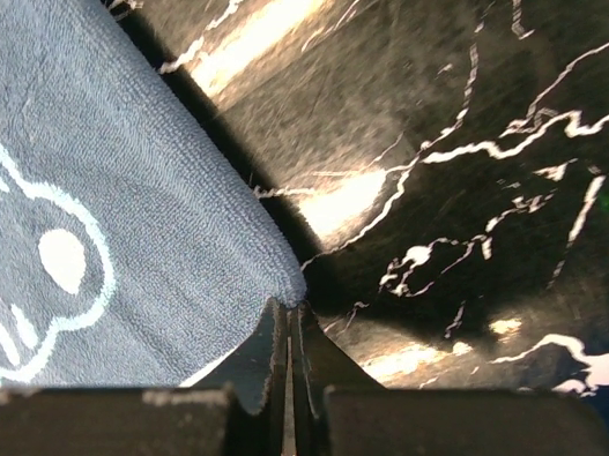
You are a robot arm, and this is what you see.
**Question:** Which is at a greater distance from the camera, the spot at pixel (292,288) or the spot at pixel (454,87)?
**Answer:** spot at pixel (292,288)

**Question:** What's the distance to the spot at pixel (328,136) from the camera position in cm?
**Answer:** 13.6

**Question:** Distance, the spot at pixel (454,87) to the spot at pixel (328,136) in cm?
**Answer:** 3.7

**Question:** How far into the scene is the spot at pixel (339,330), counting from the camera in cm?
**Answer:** 15.3

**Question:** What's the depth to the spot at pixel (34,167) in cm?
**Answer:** 17.4

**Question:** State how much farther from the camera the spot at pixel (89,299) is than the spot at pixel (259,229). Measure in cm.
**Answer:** 4.1

